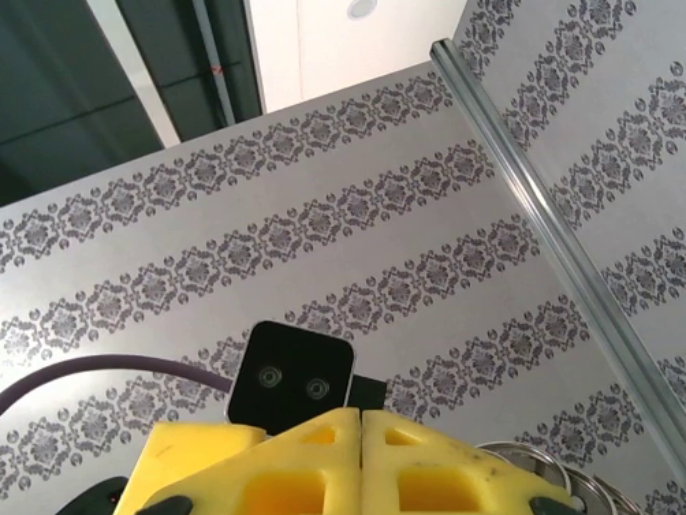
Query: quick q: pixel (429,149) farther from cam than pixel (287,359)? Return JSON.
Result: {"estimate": true}
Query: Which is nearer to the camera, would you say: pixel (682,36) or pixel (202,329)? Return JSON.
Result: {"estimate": "pixel (682,36)"}
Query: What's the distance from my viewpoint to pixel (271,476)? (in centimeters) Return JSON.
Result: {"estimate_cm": 7.2}
